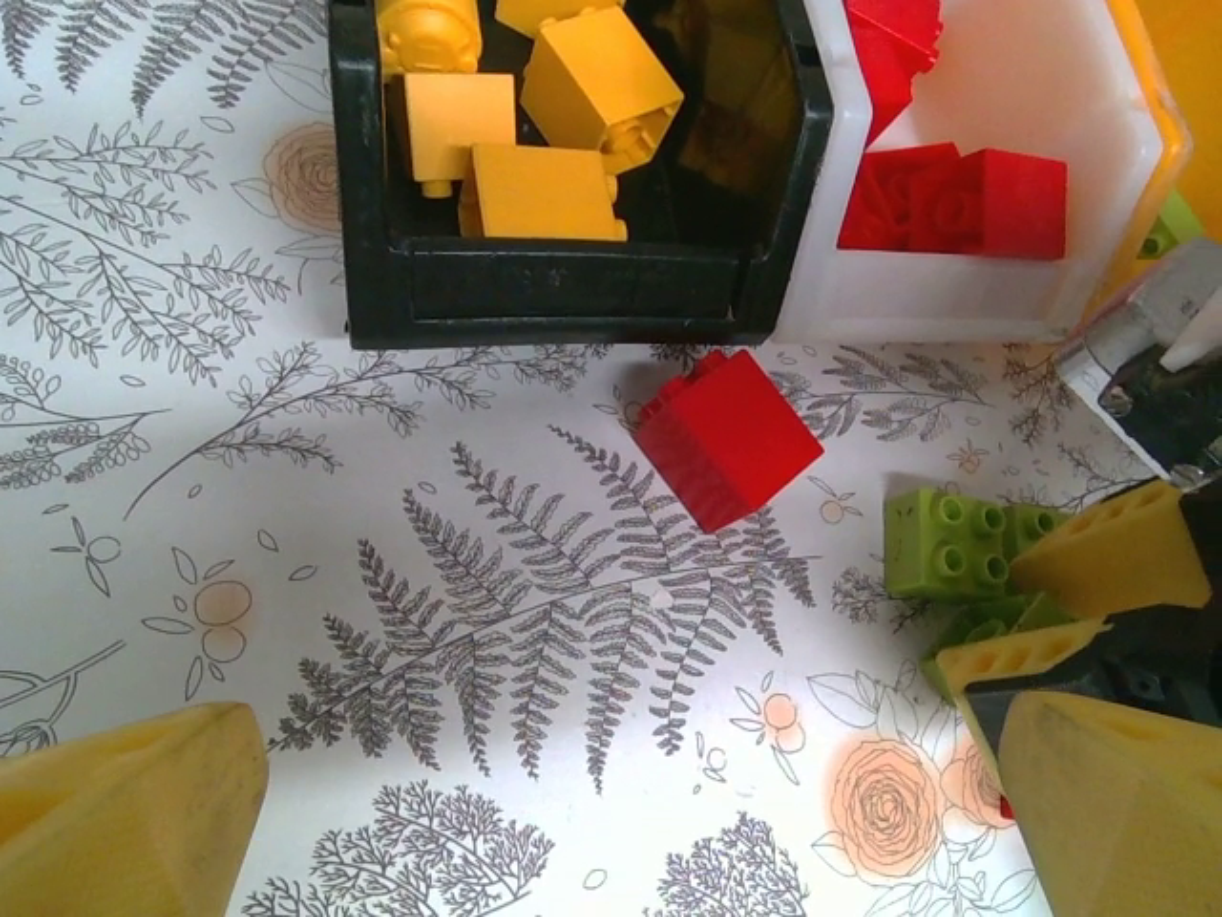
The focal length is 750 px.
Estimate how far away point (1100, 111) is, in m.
0.235
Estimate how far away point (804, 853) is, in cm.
20.9
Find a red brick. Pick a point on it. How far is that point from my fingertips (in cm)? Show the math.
Where the fingertips would meet: at (631, 731), depth ≈ 9.4 cm
Red brick: at (726, 436), depth ≈ 20.5 cm
Ahead = object depth - fingertip depth = 20.5 - 9.4 = 11.1 cm
Right of the fingertips ≈ 2.8 cm
Down from the fingertips ≈ -4.1 cm
Distance = √(ahead² + right² + down²) = √(11.1² + 2.8² + (-4.1)²) = 12.2 cm
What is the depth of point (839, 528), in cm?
24.5
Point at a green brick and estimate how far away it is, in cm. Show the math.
Location: (946, 541)
Edges: (884, 545), (1003, 545)
Apparent span = 1003 - 884 = 119 px
Actual span ≈ 3.7 cm
Distance = focal length × actual span / apparent span = 750 × 3.7 / 119 = 23.3 cm
